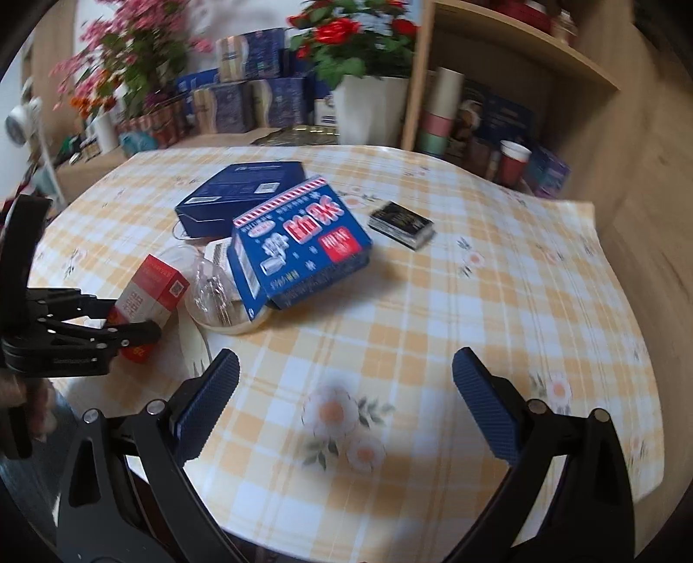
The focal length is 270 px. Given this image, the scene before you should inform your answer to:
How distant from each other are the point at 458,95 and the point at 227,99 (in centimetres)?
63.1

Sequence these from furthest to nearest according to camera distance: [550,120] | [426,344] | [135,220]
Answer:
[550,120]
[135,220]
[426,344]

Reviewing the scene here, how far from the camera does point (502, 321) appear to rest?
232 mm

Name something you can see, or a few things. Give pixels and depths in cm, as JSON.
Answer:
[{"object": "yellow plaid cloth", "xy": [477, 325], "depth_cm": 22.8}, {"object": "wooden shelf", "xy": [498, 87], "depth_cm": 53.3}, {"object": "small black box", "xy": [401, 225], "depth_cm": 29.4}]

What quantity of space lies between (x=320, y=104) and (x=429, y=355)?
29.76 inches

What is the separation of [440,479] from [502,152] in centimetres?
58.8

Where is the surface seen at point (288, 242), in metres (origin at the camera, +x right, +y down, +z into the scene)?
(-0.042, -0.025, 0.188)

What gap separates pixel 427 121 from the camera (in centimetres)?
45.0

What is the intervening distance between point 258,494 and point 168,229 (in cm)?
32.6

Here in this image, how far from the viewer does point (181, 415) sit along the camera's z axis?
0.202ft

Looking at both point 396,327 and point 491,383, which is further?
point 396,327

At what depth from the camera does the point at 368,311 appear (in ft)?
0.765

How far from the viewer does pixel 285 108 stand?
65.0 centimetres

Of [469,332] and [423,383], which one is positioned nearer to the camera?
[423,383]

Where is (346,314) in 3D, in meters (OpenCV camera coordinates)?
(0.000, 0.032, 0.229)

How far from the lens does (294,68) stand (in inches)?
23.30

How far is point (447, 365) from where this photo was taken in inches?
7.84

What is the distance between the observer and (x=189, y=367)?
0.180 metres
